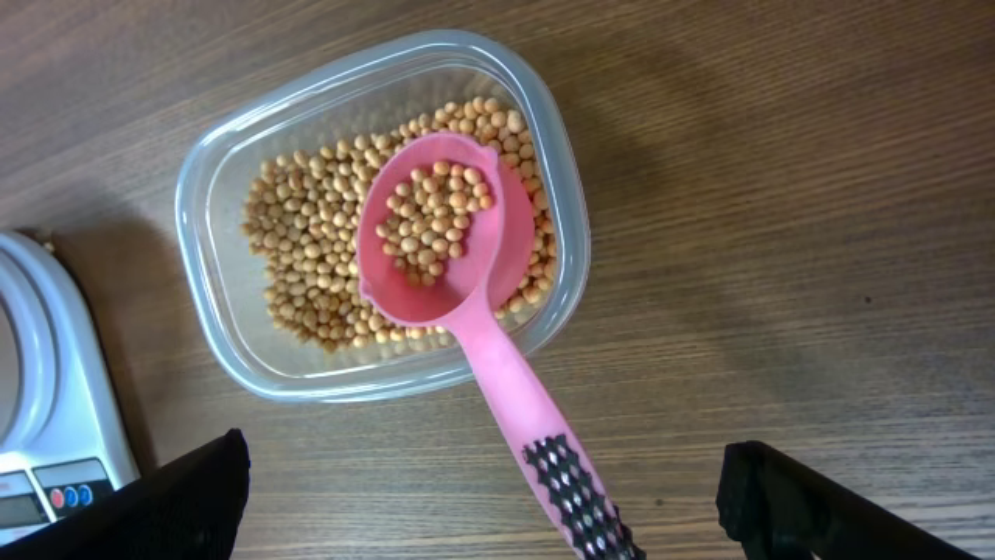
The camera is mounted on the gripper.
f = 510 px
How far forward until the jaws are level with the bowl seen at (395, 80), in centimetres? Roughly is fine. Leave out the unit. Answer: 12
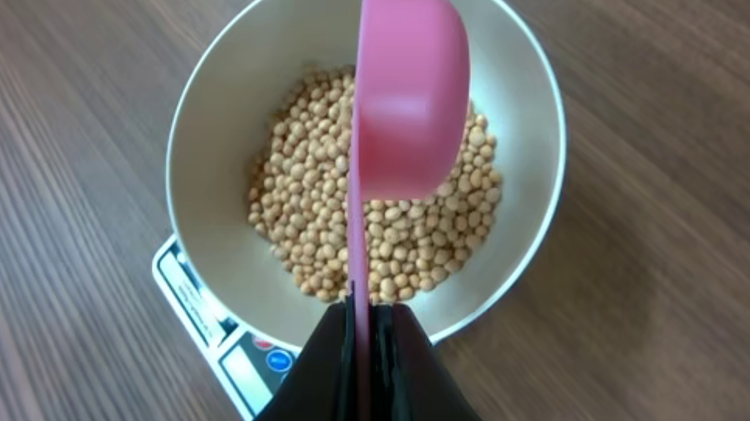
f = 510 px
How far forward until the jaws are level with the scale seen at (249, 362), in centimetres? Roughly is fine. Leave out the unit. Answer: 13
